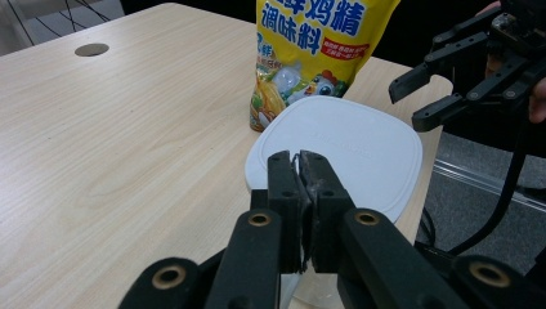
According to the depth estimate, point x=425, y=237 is 927 mm from the camera.
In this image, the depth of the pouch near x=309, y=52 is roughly 233 mm.
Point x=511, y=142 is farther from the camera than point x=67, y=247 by 822 mm.
